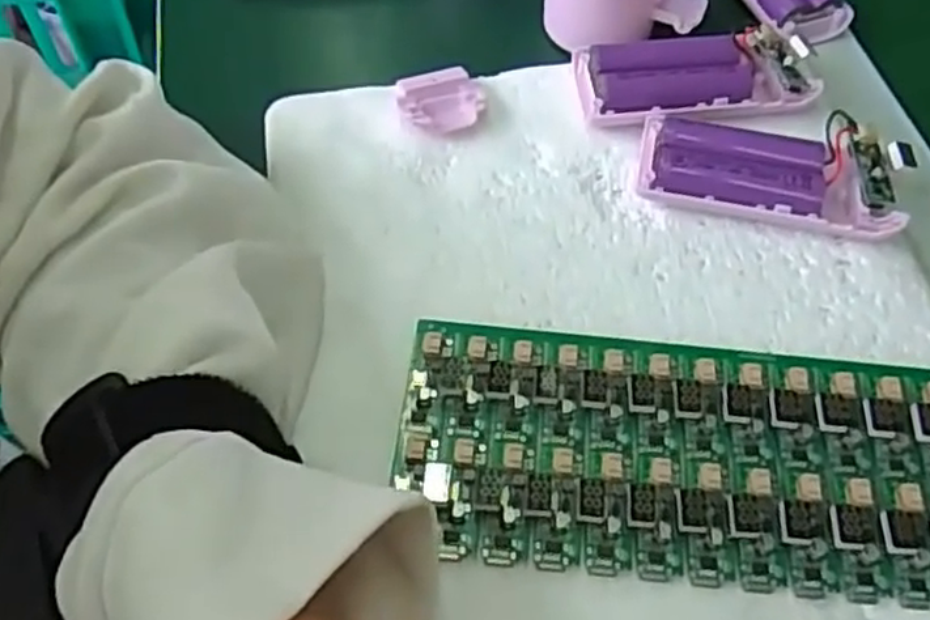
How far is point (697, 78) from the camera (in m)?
0.388
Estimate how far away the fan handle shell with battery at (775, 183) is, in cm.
36.5
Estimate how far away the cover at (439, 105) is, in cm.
39.3
